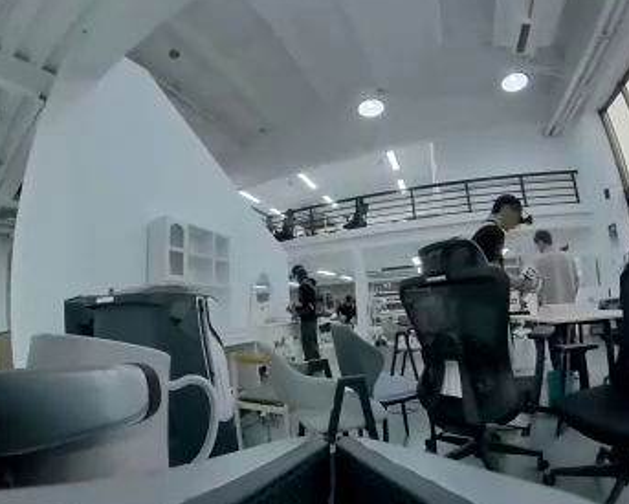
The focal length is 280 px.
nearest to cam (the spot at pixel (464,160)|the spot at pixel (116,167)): The spot at pixel (116,167).
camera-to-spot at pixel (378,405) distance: 1.1 m.
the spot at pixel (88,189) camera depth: 2.1 m.
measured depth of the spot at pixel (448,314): 1.1 m.
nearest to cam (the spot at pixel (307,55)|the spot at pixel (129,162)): The spot at pixel (129,162).
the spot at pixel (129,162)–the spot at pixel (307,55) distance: 4.0 m.
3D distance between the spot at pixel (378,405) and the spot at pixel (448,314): 0.5 m.
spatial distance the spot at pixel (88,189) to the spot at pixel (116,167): 0.4 m.
